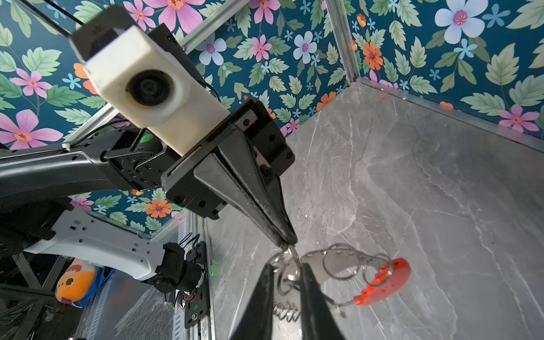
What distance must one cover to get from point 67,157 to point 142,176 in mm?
102

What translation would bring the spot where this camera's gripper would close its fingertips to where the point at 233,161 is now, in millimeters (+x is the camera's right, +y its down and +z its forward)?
(-35, -52, 40)

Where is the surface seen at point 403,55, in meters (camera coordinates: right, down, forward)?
(0.310, -0.270, 0.503)

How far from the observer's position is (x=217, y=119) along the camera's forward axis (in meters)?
0.155

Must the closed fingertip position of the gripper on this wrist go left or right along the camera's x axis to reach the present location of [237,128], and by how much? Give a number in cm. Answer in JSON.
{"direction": "left", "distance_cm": 3.6}

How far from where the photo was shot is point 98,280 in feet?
2.375

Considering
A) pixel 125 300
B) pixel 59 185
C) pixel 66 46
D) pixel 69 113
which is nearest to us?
pixel 59 185

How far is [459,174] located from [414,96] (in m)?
0.259

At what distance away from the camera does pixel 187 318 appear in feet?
1.555

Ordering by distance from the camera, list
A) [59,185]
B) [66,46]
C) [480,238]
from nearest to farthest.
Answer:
[59,185]
[480,238]
[66,46]

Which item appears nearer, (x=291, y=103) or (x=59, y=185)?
(x=59, y=185)

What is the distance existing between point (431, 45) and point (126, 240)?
0.748 meters

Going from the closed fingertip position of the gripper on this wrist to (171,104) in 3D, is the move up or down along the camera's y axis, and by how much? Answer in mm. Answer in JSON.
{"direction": "up", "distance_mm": 82}

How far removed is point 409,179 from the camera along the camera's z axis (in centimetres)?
40.8

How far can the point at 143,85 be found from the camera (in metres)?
0.095

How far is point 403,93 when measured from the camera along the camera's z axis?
1.863 feet

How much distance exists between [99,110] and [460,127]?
2.945ft

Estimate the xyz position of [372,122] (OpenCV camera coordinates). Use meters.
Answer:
(0.249, -0.113, 0.547)

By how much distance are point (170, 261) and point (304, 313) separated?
499mm

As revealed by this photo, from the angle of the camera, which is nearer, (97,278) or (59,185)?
(59,185)

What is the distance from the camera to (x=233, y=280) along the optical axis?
7.9 cm

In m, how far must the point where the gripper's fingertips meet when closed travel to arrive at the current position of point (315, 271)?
0.050

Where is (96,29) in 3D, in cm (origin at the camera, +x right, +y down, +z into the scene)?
(-8.6, -5.7, 8.7)

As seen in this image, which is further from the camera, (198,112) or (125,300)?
(125,300)

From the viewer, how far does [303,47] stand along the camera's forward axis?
0.639 metres

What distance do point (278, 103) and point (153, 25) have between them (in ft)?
1.315

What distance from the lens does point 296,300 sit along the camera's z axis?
0.089 m
